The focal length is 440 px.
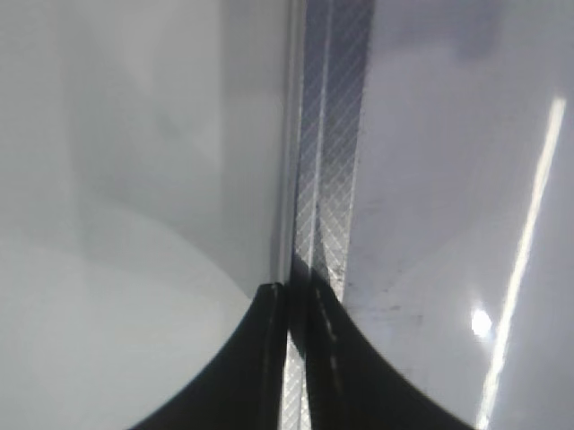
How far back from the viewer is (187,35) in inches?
3.89

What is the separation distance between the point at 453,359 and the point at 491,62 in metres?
0.094

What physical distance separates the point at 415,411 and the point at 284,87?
0.076 meters

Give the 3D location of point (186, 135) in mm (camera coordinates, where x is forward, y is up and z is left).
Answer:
(107, 16, 24)

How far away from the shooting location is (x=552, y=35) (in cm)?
11.8

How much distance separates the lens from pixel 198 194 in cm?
11.2

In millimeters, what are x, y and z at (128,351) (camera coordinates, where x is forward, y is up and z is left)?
(124, -42, 44)

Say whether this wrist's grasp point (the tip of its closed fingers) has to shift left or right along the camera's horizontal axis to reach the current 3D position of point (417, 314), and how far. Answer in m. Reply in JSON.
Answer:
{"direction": "right", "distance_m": 0.039}

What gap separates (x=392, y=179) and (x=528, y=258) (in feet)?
0.181

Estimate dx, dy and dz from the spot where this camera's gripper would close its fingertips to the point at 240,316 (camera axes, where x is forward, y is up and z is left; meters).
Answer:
(0.008, -0.002, 0.016)

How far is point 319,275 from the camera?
12.4cm

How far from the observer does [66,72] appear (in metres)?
0.096

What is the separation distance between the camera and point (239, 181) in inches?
4.47

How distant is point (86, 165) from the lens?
104 millimetres

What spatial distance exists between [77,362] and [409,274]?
0.321ft

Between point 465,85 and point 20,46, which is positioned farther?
point 465,85

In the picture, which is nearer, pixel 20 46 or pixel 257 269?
pixel 20 46

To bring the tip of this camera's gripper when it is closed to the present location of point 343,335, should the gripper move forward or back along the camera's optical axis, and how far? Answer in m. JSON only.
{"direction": "back", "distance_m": 0.031}

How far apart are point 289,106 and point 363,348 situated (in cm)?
6.0

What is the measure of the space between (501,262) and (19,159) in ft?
0.446

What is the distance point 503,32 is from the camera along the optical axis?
11.5cm

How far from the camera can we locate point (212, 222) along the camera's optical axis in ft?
0.381

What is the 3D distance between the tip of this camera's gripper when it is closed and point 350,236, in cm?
2.7

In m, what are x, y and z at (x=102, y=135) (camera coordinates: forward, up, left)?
(0.102, 0.015, 0.043)

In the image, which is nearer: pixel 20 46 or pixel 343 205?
pixel 20 46
